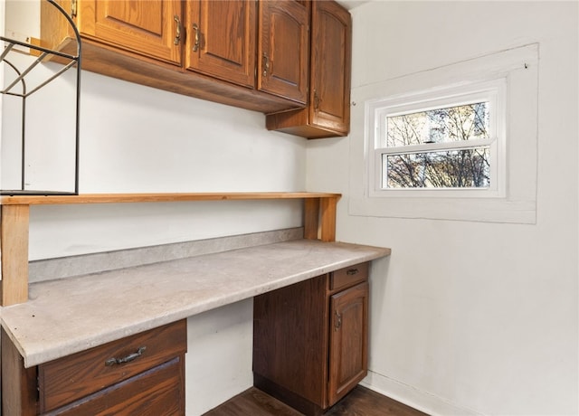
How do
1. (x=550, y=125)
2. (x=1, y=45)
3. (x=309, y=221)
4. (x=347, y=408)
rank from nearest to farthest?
(x=1, y=45) → (x=550, y=125) → (x=347, y=408) → (x=309, y=221)

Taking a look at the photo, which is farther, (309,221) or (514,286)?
(309,221)

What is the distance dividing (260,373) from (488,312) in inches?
53.0

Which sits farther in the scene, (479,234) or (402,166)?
(402,166)

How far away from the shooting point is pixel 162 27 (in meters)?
1.29

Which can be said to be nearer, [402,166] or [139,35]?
[139,35]

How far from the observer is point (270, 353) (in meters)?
2.00

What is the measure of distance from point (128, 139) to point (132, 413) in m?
1.08

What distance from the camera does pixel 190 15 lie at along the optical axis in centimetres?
136

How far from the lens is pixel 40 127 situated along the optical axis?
4.16 ft

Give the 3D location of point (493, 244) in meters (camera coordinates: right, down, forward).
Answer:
(1.04, 0.19, 1.72)

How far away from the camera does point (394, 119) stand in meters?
2.14

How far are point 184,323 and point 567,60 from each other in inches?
76.8

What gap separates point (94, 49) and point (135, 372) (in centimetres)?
107

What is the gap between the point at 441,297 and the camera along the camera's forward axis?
1.88 meters

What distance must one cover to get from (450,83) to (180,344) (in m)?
1.83

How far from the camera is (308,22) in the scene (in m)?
1.94

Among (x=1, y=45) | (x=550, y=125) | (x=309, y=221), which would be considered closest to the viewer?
(x=1, y=45)

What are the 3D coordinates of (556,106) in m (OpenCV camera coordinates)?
(1.22, -0.46, 1.53)

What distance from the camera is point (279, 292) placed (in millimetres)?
1961

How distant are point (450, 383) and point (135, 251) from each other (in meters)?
1.80

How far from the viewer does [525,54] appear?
5.28ft

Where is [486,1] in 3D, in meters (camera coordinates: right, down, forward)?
(1.01, -1.06, 1.73)
